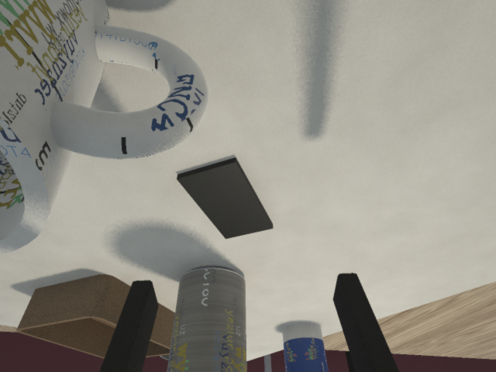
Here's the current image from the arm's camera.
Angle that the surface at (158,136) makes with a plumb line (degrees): 48
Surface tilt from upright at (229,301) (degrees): 0
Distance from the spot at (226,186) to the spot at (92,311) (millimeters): 150
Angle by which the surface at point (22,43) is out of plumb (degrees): 5
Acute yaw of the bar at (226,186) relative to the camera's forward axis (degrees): 20
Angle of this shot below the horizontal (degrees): 42
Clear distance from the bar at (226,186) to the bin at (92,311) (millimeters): 110
